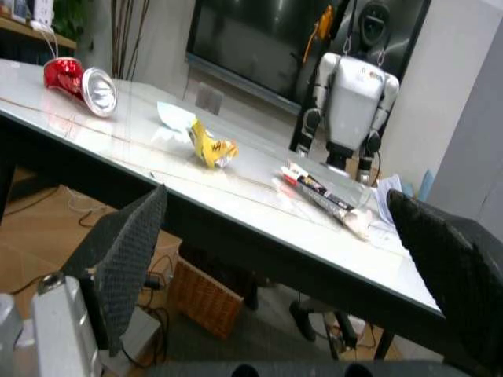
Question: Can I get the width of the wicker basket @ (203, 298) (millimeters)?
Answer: Something like 177 millimeters.

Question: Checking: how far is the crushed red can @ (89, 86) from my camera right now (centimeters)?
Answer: The camera is 37.1 centimeters from the crushed red can @ (89, 86).

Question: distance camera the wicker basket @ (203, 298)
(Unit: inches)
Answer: I'd estimate 41.3 inches.

